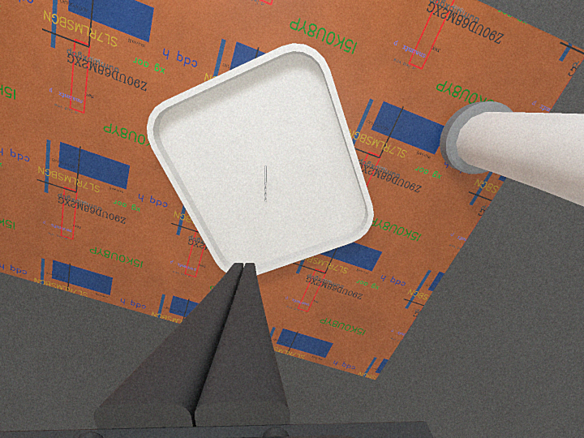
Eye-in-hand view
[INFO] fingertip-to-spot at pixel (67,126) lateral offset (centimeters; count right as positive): -27.3
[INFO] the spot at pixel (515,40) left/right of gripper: right
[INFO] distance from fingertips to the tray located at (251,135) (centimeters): 28.3
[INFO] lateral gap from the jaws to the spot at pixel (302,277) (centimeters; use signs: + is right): 4.6
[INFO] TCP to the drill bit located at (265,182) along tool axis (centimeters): 27.5
